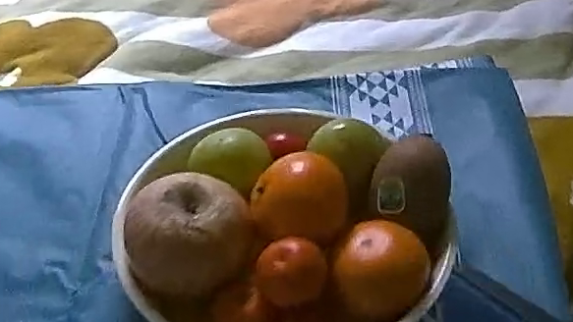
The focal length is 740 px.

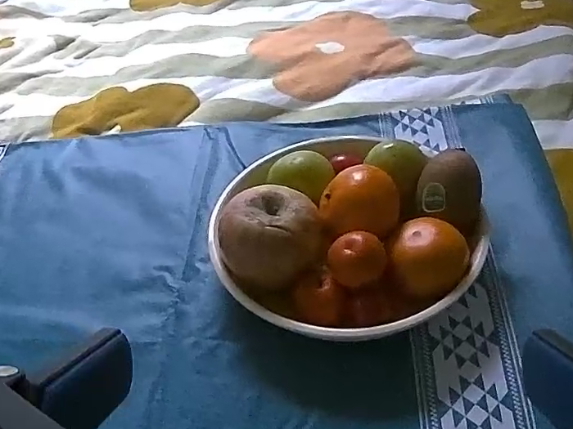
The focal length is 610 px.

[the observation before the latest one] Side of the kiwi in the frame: right.
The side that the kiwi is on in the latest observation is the right.
